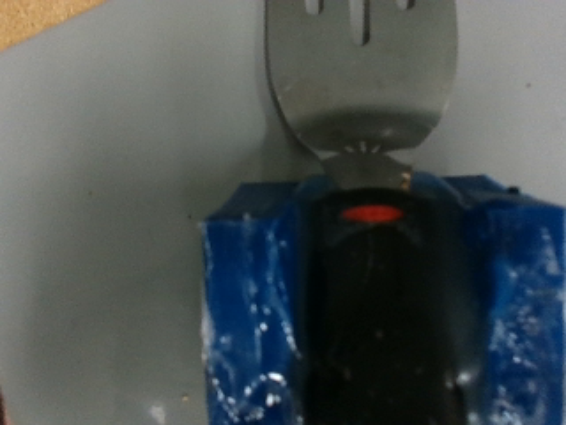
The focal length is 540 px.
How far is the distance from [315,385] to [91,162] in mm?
81

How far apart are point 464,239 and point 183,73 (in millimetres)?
81

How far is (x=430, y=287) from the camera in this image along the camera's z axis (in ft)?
0.252

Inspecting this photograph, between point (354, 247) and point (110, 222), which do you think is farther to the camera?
point (110, 222)

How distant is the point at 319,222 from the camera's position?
88 millimetres

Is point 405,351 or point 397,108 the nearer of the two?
point 405,351

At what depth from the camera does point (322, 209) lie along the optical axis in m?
0.089

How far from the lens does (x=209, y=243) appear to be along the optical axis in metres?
0.073

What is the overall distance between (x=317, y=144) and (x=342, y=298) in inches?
1.90

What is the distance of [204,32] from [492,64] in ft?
0.222

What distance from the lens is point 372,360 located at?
7.1cm

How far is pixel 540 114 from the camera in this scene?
121 mm

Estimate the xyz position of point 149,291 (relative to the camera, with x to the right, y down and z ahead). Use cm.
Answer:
(-3.2, 1.8, 12.2)

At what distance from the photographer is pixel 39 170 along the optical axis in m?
0.128

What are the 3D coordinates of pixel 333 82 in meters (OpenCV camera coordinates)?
(0.009, -0.029, 0.122)

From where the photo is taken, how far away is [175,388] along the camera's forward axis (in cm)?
11.9

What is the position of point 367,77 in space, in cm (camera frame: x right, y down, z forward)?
(1.7, -3.0, 12.2)

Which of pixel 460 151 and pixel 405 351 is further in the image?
pixel 460 151

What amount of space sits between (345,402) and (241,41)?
0.091m

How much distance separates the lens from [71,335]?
12.2 cm
